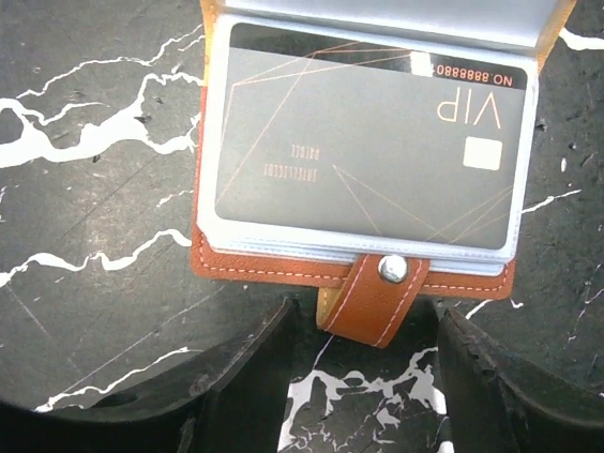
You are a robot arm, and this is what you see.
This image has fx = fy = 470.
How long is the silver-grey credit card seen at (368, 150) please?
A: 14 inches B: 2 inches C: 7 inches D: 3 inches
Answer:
D
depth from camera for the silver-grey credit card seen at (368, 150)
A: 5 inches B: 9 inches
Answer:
A
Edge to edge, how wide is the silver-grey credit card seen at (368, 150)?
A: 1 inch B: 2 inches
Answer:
B
